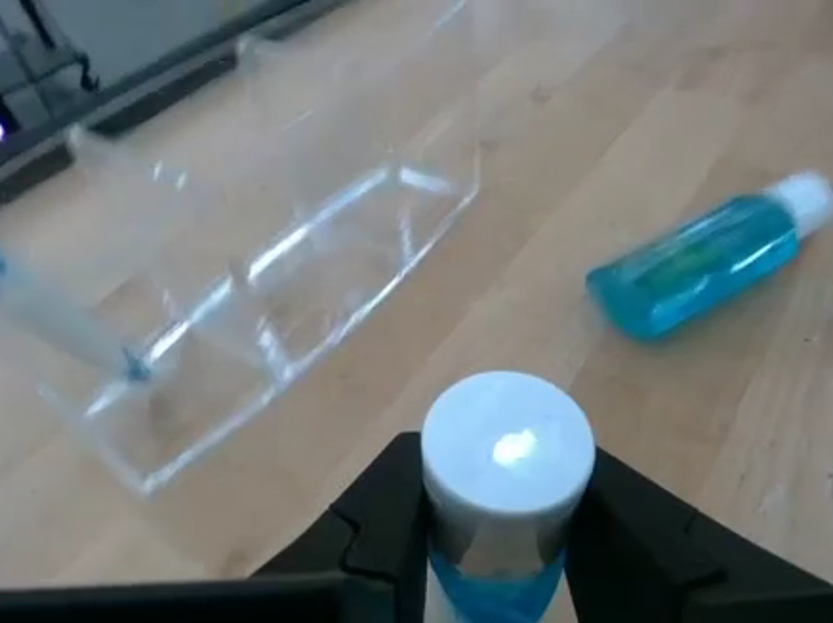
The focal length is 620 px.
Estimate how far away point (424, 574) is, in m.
0.067
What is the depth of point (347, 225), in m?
0.264
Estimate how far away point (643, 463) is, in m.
0.175
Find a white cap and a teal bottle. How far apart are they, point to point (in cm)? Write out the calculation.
White cap: pixel (803, 193), depth ~ 21.4 cm
Teal bottle: pixel (685, 273), depth ~ 19.7 cm
Gap across the image ~ 5.7 cm
Depth gap = 21.4 - 19.7 = 1.7 cm
Straight-line distance = sqrt(gap across the image**2 + depth gap**2) = sqrt(5.7**2 + 1.7**2) = 5.9 cm
